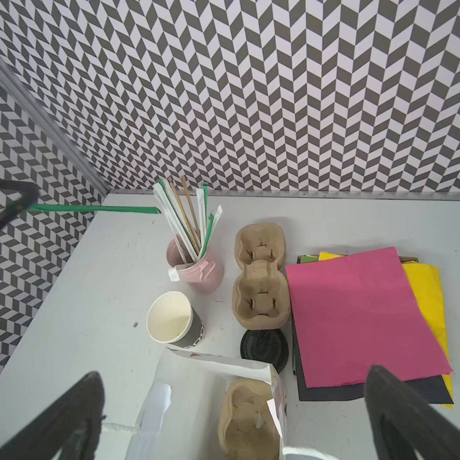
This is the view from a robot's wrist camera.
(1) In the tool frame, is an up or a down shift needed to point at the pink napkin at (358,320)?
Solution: It's down in the gripper's frame.
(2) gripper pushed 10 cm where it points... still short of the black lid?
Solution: yes
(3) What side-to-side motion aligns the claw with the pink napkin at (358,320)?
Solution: Just about 22.6 cm right.
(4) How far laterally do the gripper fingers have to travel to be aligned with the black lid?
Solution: My estimate is 8.0 cm right.
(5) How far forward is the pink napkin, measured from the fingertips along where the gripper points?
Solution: Still 25.9 cm.
